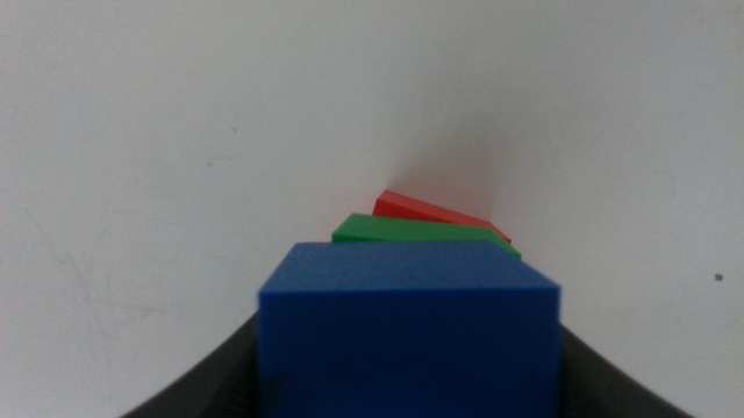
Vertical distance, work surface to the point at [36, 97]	0 cm
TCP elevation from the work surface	11 cm
